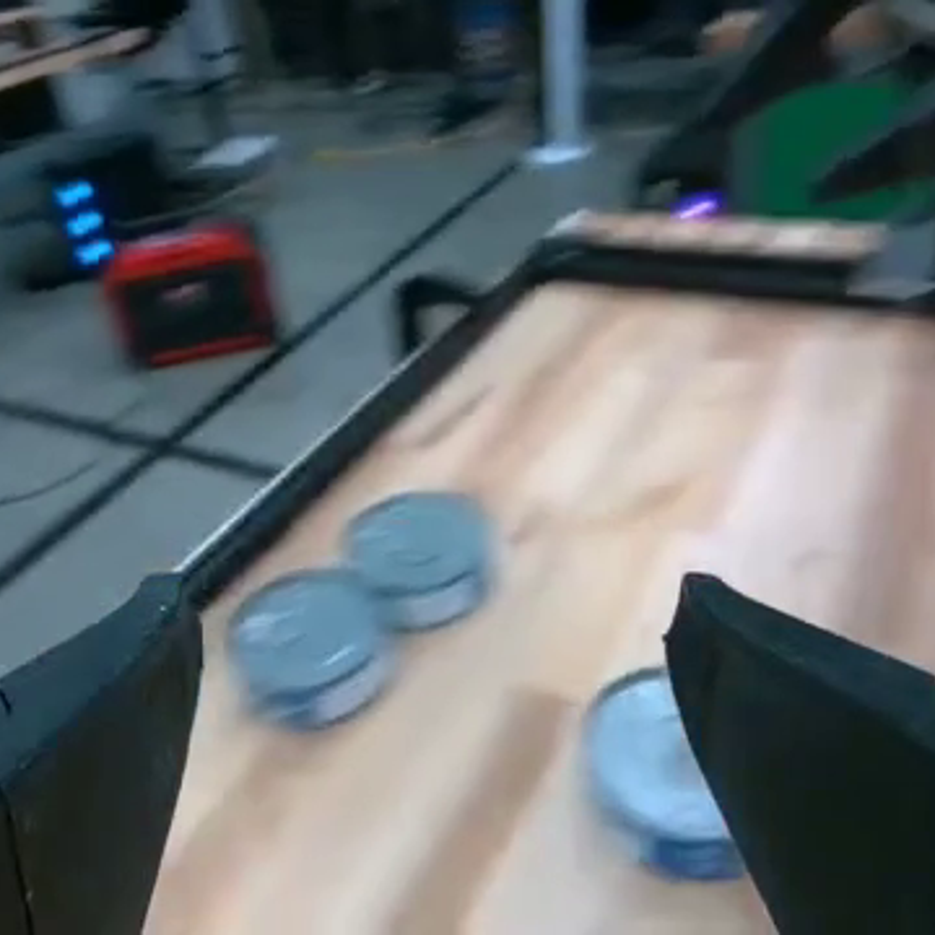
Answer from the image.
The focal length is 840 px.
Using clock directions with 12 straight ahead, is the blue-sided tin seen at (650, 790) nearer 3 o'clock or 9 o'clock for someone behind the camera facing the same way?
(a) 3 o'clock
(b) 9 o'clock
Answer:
a
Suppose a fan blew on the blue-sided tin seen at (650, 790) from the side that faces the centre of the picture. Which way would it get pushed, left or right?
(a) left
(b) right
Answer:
b
